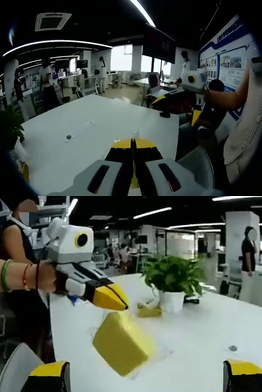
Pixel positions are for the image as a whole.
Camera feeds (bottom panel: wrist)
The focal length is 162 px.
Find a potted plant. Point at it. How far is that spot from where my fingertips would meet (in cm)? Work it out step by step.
Where the fingertips would meet: pixel (158, 359), depth ≈ 12.8 cm
Potted plant: pixel (172, 276), depth ≈ 81.1 cm
Forward = object depth - fingertip depth = 81.1 - 12.8 = 68.3 cm
Right of the fingertips ≈ 12.6 cm
Down from the fingertips ≈ -13.9 cm
Total distance = √(forward² + right² + down²) = √(68.3² + 12.6² + (-13.9)²) = 70.8 cm
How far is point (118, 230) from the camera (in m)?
5.766
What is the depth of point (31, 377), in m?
0.071
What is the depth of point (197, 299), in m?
1.071
